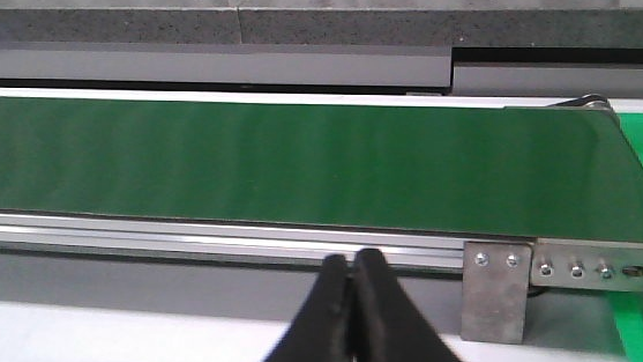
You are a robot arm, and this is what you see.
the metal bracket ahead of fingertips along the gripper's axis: 0.152 m
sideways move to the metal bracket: right: 0.072 m
